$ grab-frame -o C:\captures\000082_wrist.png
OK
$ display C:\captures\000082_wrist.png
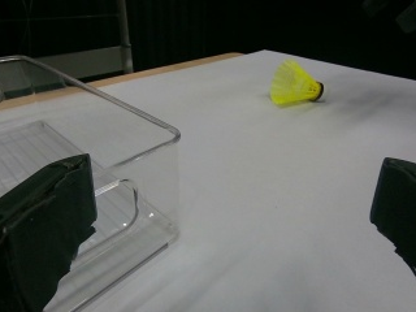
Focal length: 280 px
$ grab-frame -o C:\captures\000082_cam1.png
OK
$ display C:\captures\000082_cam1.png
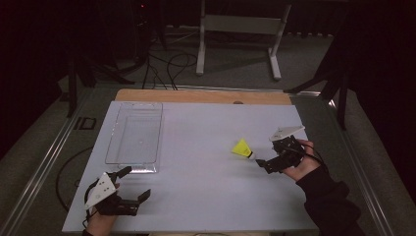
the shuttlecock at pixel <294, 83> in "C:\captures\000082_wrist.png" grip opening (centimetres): 7.3
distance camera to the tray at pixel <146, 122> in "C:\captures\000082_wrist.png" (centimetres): 17.2
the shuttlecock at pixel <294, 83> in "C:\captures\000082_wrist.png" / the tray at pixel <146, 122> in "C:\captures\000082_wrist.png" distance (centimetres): 28.2
